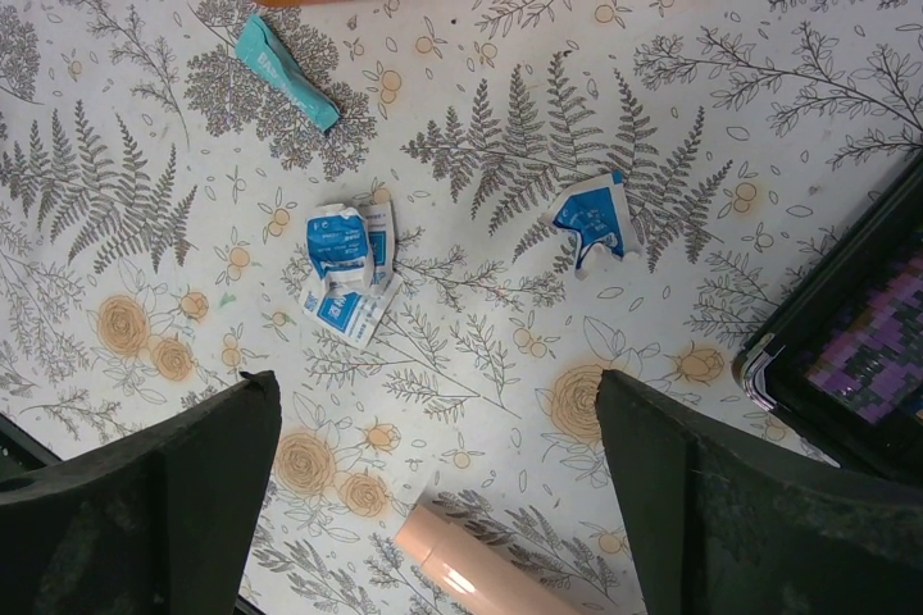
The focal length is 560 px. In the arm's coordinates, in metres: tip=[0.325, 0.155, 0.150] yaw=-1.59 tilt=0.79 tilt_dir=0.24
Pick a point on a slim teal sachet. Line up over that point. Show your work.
Slim teal sachet: pixel (286, 71)
Where the gripper would land: (512, 316)
Offset right in the picture ≈ -0.116 m
Offset up in the picture ≈ 0.129 m
Picture right, in the arm's axes = (cos(yaw), sin(yaw)) = (cos(-1.59), sin(-1.59)) = (-0.019, -1.000)
Picture up, in the arm's axes = (-sin(yaw), cos(yaw)) = (1.000, -0.019)
Move = offset right · picture right + offset up · picture up = -0.116 · (-0.019, -1.000) + 0.129 · (1.000, -0.019) = (0.131, 0.114) m
Target = tip + move = (0.325, 0.155) + (0.131, 0.114) = (0.456, 0.269) m
Length of the move = √(0.131² + 0.114²) = 0.174 m
Lined up to begin with (within 0.02 m)? 0.174 ≥ 0.02, so no
